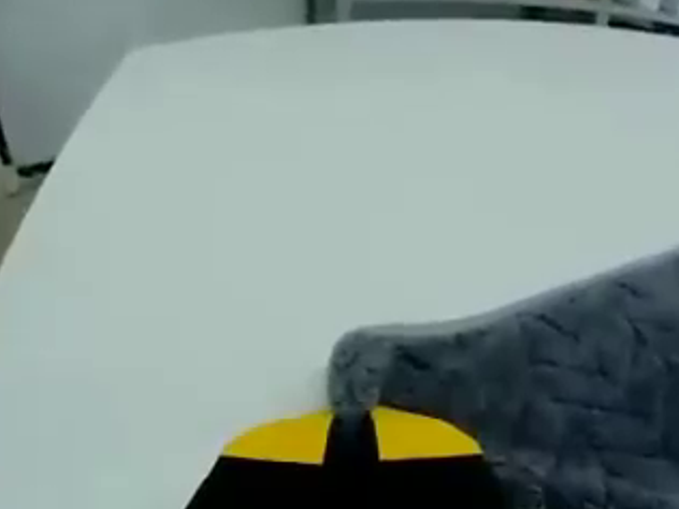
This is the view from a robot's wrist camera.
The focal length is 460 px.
Point (x=3, y=469) is how far from the camera? 10.3 cm
Estimate how far from the lens point (x=553, y=273) is. 17.6 cm
How much distance separates the camera from point (x=486, y=106)? 33.8 cm
